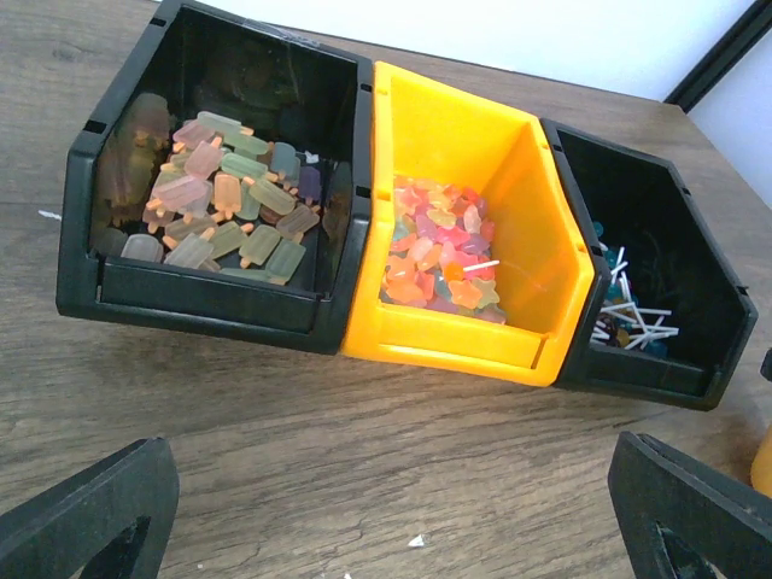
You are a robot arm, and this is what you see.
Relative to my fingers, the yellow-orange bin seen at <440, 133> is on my right.
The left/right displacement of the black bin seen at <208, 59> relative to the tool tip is 112 millimeters left.
